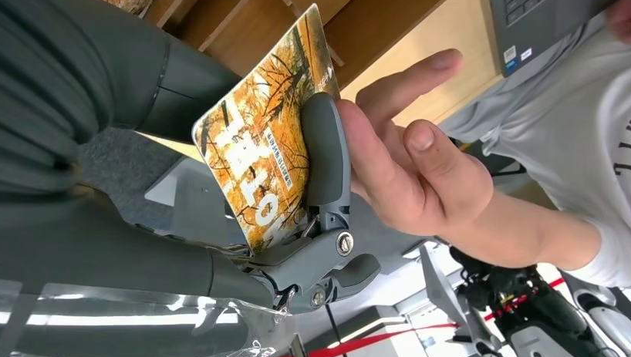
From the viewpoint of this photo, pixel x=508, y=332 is 1.568 m away.
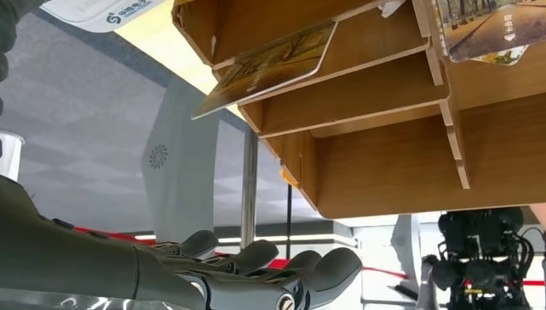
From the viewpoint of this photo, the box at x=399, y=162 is 0.248 m away.
